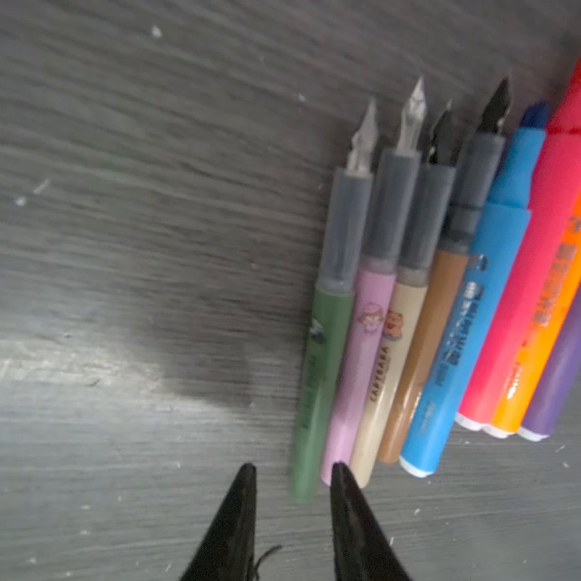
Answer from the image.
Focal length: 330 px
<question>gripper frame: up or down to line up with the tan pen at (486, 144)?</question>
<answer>up</answer>
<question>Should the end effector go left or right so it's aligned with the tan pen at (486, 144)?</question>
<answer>right</answer>
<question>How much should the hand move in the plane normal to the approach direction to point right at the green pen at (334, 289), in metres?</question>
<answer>right 0.01 m and up 0.05 m</answer>
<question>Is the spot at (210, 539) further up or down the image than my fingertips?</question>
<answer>down</answer>
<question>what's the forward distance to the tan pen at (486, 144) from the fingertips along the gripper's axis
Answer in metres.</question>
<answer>0.04 m</answer>
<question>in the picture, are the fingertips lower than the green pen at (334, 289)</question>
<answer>yes</answer>
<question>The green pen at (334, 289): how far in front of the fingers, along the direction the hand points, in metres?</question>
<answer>0.02 m</answer>
